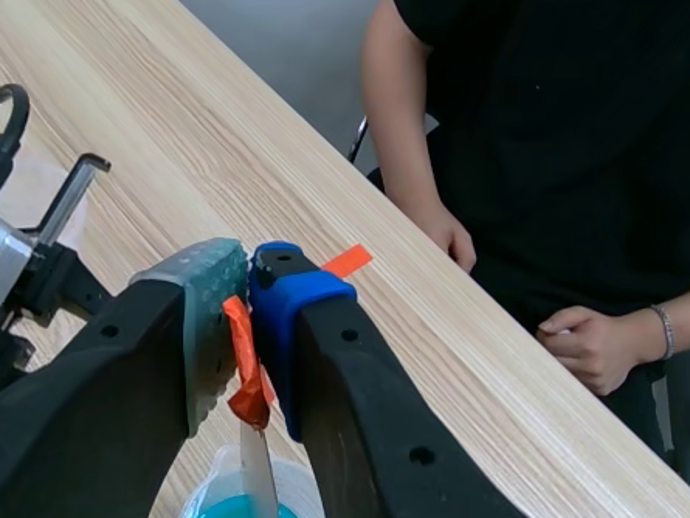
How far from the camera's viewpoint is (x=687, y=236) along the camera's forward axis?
2.166 feet

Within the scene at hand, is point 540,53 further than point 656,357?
No

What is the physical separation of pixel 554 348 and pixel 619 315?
103 millimetres

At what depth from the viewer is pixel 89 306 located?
251 mm

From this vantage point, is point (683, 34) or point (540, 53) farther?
point (540, 53)

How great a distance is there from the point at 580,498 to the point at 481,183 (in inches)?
14.35

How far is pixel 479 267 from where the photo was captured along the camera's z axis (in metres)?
0.723

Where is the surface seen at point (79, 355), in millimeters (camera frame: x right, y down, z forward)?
(-35, 13, 79)

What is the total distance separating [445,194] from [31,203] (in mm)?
456

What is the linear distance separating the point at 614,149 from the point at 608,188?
1.69 inches

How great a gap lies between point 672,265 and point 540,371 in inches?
10.80

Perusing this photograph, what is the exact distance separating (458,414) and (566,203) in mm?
307

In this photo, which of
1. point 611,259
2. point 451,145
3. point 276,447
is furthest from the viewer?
point 451,145

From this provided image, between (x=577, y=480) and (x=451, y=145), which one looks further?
(x=451, y=145)

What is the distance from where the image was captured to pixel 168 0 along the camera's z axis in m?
0.685

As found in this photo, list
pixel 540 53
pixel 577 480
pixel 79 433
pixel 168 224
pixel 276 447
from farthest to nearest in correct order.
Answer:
pixel 540 53, pixel 168 224, pixel 577 480, pixel 276 447, pixel 79 433

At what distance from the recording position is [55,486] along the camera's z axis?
2.70 inches

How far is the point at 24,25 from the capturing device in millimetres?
601

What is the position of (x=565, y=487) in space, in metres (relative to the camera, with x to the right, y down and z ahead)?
(0.164, 0.171, 0.463)

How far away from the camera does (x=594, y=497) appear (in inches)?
18.28

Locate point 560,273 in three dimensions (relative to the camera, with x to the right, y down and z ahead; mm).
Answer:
(241, 16, 696)

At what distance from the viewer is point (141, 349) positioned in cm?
8.6

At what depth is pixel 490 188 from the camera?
2.306 ft
